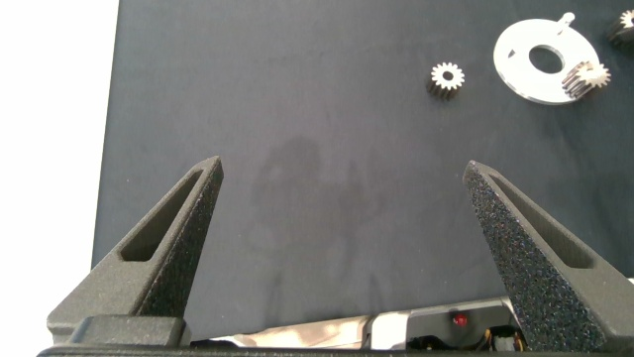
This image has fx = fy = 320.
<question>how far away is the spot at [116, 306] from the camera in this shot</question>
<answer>roughly 6.8 cm</answer>
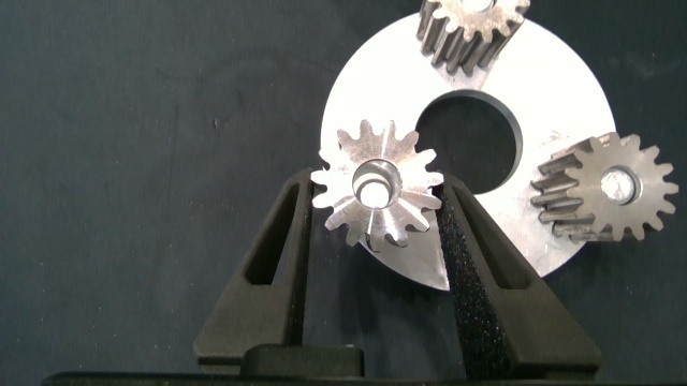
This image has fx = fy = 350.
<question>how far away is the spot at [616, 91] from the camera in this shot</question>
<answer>roughly 17.7 cm</answer>
